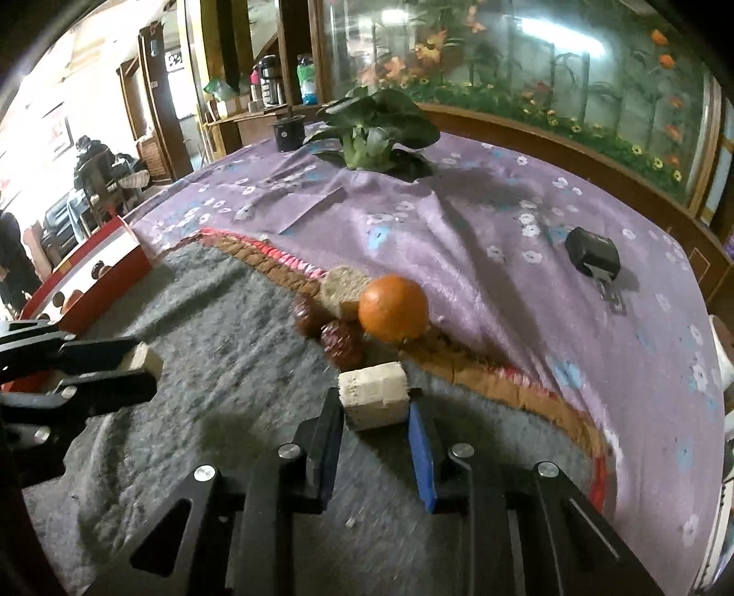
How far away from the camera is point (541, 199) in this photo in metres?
0.283

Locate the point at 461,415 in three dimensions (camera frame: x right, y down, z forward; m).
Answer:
(0.043, 0.042, 0.125)

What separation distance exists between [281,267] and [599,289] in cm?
26.1

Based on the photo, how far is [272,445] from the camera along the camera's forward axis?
0.399 ft

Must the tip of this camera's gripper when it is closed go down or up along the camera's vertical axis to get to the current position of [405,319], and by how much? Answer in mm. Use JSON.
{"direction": "up", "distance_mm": 40}

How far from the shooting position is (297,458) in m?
0.075

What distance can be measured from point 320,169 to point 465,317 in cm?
31.1

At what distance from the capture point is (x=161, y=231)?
287 mm

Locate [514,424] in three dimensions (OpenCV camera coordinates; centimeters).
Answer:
(6.8, 4.7, 11.6)

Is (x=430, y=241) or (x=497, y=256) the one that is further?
(x=497, y=256)

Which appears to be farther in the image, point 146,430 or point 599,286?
point 599,286

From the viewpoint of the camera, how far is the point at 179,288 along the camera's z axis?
19.6cm

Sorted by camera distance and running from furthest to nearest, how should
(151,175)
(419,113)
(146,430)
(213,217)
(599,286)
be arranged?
1. (151,175)
2. (213,217)
3. (419,113)
4. (599,286)
5. (146,430)

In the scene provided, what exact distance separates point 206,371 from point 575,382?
8.74 inches

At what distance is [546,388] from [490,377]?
0.035 metres

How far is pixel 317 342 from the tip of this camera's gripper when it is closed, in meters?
0.049

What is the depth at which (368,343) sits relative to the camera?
15.0cm

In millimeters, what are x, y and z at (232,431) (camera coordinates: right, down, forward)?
(-70, 54, 126)

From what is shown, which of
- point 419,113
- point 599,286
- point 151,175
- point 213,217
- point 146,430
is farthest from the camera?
point 151,175

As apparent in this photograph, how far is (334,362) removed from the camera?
0.144 metres

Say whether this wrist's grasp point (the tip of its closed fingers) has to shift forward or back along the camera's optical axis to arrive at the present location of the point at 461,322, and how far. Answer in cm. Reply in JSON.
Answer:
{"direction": "forward", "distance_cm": 3.0}

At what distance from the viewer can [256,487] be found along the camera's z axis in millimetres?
62

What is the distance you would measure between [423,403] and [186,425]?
0.127m

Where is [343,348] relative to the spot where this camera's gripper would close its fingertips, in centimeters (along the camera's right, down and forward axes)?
(-1.4, -2.5, 1.2)

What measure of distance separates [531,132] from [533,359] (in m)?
1.087

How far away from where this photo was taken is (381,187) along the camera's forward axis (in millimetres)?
277
